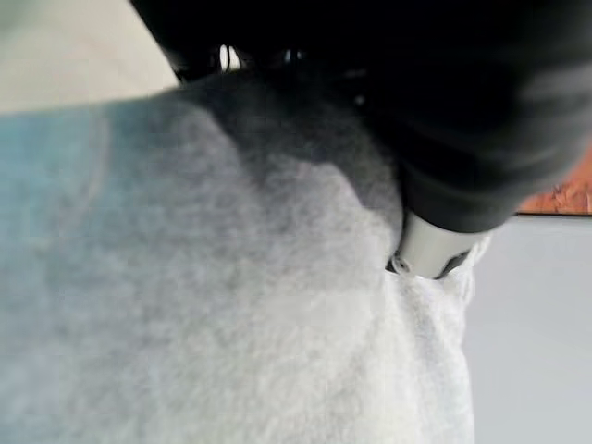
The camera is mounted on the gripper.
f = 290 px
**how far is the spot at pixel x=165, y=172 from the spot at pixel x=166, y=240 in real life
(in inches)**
0.6 in

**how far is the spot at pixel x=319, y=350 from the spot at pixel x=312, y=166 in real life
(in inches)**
1.8 in

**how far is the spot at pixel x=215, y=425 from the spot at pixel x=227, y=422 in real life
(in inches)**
0.1 in

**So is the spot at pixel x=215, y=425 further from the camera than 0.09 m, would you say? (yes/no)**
no

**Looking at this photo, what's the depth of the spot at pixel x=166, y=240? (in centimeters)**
6.1 cm

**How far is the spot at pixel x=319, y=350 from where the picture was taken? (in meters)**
0.072 m

